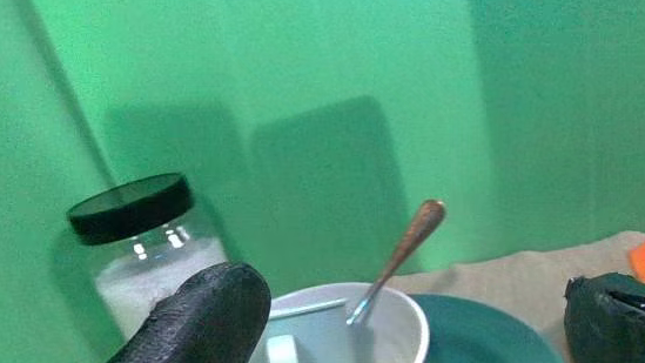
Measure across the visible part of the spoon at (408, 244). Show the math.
True size ≈ 9.4 cm
Endpoints: (358, 321), (438, 201)
Apparent size = √((438 − 358)² + (321 − 201)²) = 144 px
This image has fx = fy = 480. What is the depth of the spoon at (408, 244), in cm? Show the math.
Distance from the camera = focal length × true size ÷ apparent size = 480 × 9.4 ÷ 144 = 31.3 cm
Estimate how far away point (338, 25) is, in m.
0.37
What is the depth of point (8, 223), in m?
0.34
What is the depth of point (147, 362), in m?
0.07
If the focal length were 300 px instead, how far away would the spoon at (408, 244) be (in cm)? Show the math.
Distance from the camera = focal length × true size ÷ apparent size = 300 × 9.4 ÷ 144 = 19.6 cm
